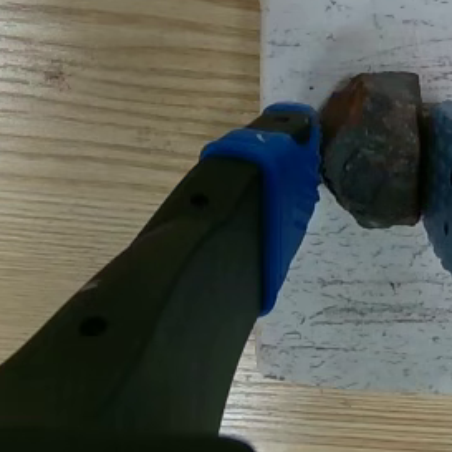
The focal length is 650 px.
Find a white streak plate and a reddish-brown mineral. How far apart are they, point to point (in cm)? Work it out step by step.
White streak plate: at (379, 303), depth ≈ 13.9 cm
Reddish-brown mineral: at (375, 149), depth ≈ 12.8 cm
Gap in the image plane ≈ 3.3 cm
Depth gap = 13.9 - 12.8 = 1.1 cm
Total distance = √(gap in the image plane² + depth gap²) = √(3.3² + 1.1²) = 3.5 cm
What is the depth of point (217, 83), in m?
0.126
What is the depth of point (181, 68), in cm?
12.5
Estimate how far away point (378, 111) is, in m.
0.125
